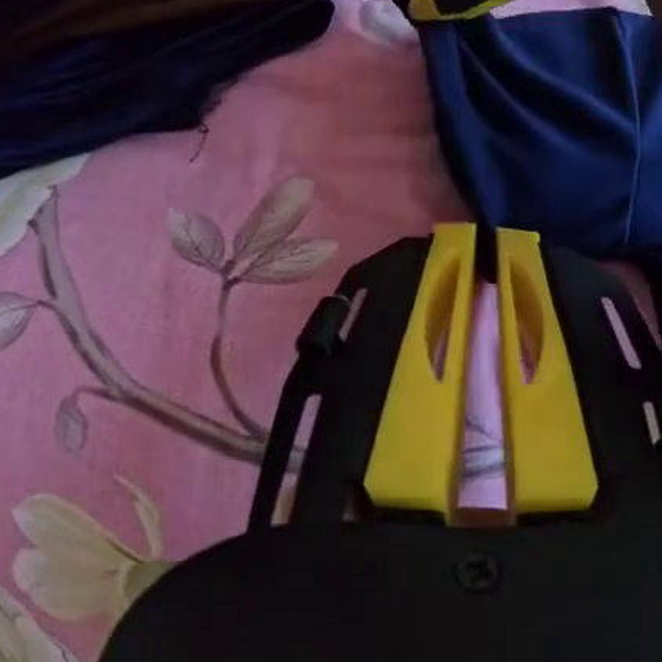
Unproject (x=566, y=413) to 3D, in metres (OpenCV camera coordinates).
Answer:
(0.038, 0.016, 0.068)

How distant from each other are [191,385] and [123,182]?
100 millimetres

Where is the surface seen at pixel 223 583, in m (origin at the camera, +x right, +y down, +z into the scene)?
(-0.017, 0.035, 0.060)

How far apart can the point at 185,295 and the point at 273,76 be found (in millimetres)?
123

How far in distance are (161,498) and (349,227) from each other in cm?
12.6

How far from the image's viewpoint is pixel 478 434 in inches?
6.22

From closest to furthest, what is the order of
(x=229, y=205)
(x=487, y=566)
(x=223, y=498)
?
1. (x=487, y=566)
2. (x=223, y=498)
3. (x=229, y=205)

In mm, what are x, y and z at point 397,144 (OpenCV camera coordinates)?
(28, -87, 196)

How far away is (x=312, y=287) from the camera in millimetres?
176

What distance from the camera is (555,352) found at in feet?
0.25

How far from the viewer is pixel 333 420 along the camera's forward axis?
3.14 inches

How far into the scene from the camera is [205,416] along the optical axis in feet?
0.54

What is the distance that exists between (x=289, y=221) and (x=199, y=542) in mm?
126

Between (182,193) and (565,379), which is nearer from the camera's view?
(565,379)

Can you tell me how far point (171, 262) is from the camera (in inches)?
7.13

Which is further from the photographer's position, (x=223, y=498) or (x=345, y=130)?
(x=345, y=130)

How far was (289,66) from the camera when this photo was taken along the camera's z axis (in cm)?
21.4

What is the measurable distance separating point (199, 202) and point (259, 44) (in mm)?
94

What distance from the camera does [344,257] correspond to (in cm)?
18.0

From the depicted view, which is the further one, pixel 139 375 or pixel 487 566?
pixel 139 375

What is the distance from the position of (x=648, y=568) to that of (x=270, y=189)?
186 mm

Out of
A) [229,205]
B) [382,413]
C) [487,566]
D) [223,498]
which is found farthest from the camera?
[229,205]

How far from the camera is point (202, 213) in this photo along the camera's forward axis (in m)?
0.19
